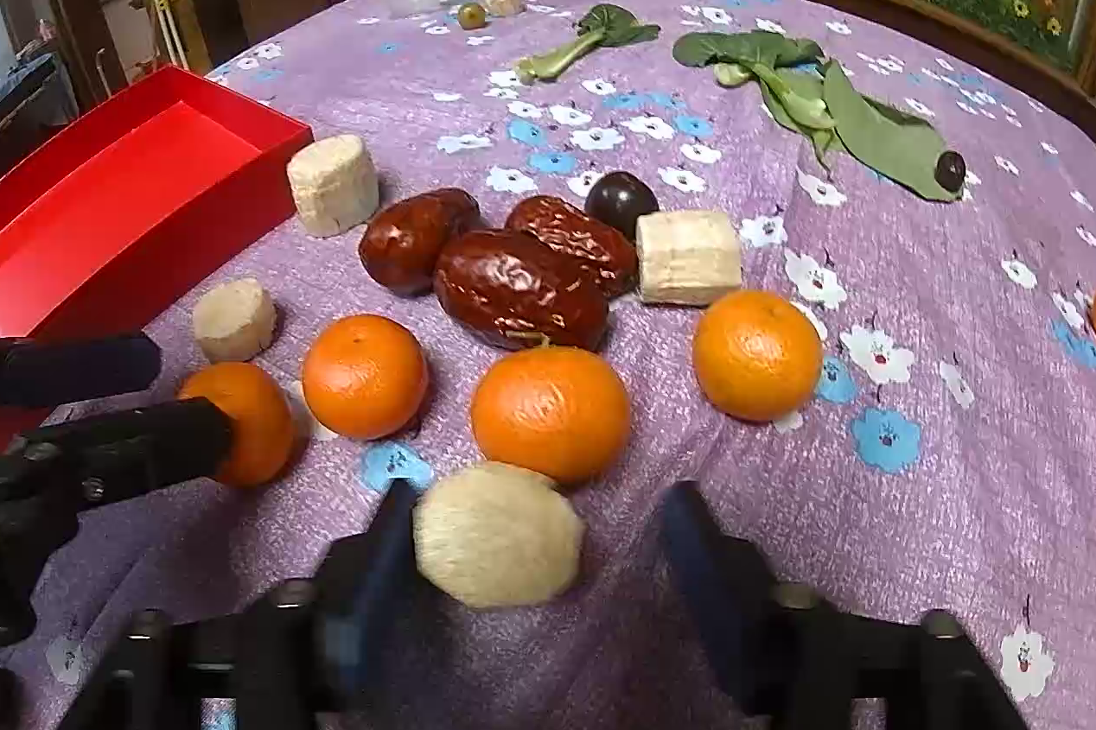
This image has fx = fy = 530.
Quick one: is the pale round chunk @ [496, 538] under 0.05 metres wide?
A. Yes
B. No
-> A
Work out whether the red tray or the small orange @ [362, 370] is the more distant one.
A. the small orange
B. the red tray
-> B
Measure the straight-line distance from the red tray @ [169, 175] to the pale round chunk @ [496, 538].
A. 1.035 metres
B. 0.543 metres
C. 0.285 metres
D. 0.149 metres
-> C
